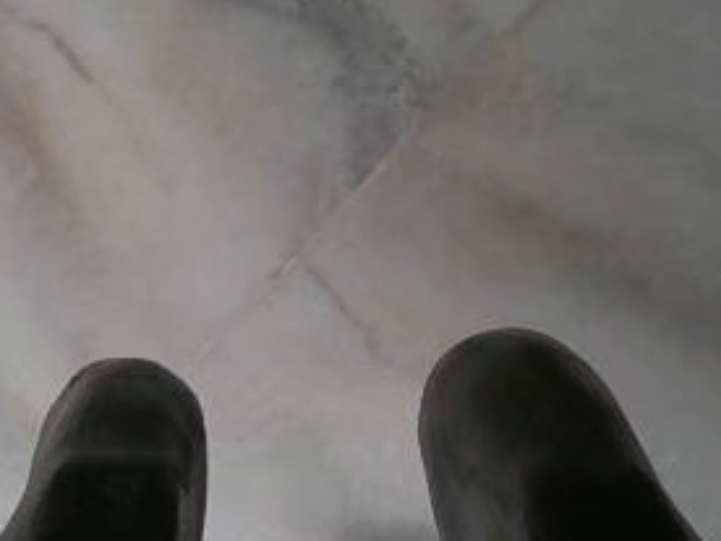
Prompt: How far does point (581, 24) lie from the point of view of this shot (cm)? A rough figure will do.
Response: approx. 69 centimetres

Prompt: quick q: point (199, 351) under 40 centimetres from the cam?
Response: no

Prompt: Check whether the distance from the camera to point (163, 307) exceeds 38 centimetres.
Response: yes

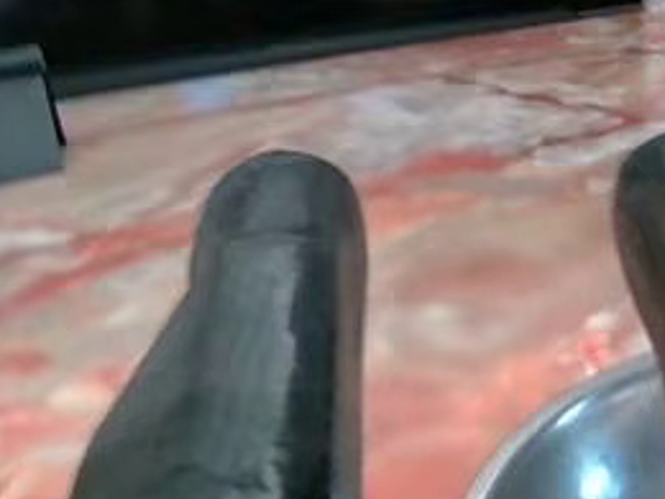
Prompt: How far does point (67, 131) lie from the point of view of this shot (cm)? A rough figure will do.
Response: approx. 75 centimetres

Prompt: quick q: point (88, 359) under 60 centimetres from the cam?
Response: yes

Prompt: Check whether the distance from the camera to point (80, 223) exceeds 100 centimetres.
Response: no

